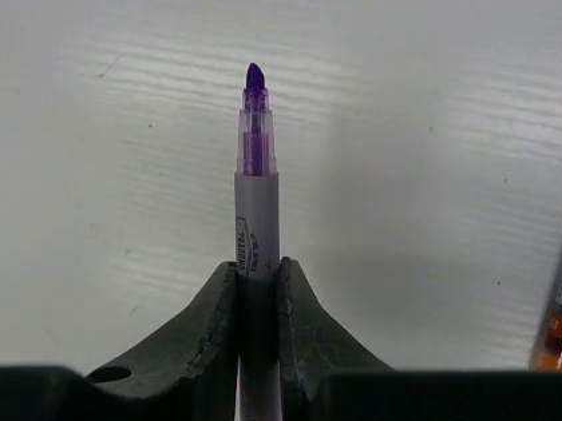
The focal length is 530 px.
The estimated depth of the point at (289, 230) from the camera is 0.194 meters.
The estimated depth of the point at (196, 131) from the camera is 0.199 meters.
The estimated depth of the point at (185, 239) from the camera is 0.206 meters.
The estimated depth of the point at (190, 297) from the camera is 0.208 meters.
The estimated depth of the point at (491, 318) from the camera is 0.180 meters.
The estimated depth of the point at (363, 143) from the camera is 0.184 meters.
